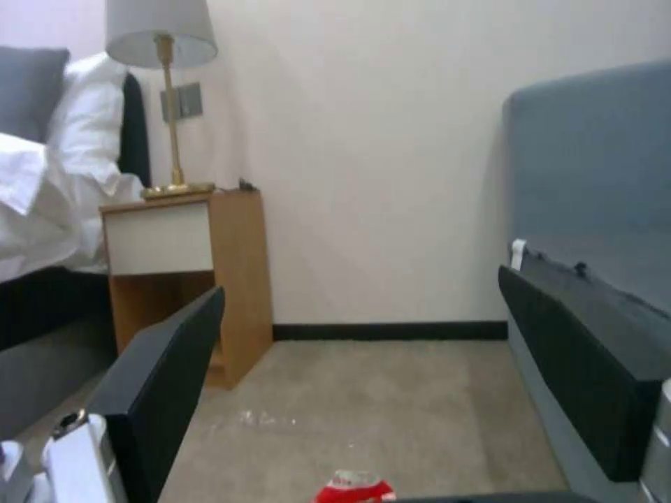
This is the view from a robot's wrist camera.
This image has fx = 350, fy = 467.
Does the point at (203, 222) fall at a range of less than 130 cm from the camera? (Y/N)
Y
How far from the camera would you say the point at (628, 112) is?
That's 82.1 cm.
Straight-line distance, the point at (648, 270) to the point at (124, 173)?
Roughly 149.2 cm in a straight line.
Does the point at (236, 265) lie farther from the camera than the point at (648, 270)? (Y/N)
Y
Quick one: the point at (395, 70) nearer the lens than the point at (124, 173)? (Y/N)
Y
Estimate the distance from the camera to the point at (491, 193).
108.1 cm, roughly.
